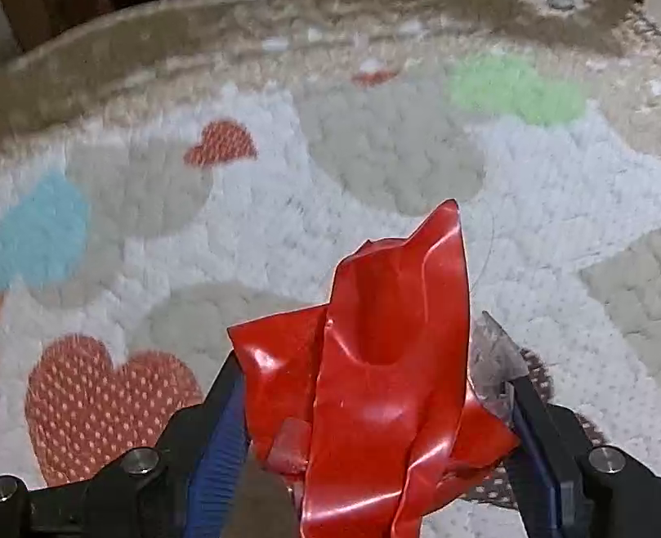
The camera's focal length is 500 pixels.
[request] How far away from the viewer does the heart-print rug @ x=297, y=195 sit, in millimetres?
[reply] 255 millimetres
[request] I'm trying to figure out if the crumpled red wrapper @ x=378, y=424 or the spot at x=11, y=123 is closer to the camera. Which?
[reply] the crumpled red wrapper @ x=378, y=424
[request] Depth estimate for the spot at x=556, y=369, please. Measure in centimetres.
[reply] 19.7 centimetres
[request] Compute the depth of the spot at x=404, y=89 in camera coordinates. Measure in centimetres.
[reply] 30.1 centimetres
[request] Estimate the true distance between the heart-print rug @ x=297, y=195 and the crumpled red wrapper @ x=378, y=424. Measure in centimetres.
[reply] 17.8 centimetres
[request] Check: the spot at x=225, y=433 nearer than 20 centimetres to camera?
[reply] yes
